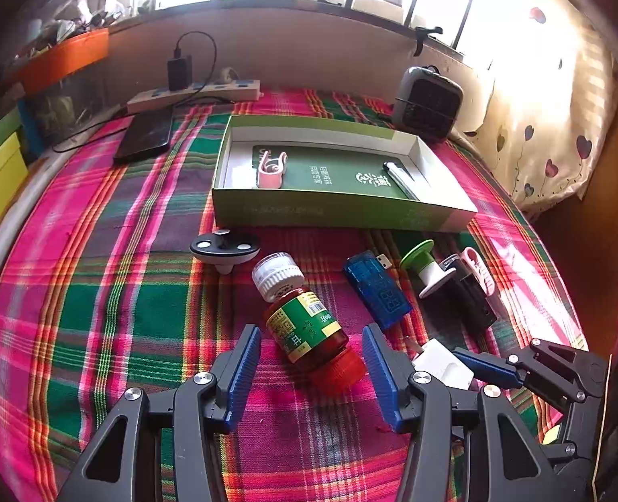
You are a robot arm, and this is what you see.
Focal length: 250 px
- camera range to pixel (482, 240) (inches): 9
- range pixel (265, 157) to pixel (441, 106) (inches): 13
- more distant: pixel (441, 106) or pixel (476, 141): pixel (476, 141)
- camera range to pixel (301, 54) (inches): 16
